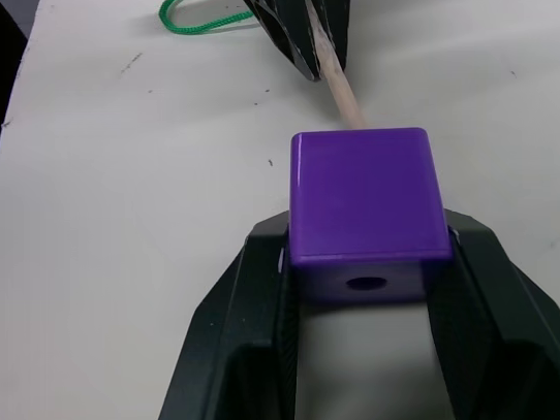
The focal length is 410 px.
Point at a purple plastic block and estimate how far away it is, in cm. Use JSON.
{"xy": [368, 231], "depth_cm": 7.2}
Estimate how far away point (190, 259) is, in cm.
10.4
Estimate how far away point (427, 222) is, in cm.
7.2
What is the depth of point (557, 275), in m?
0.094
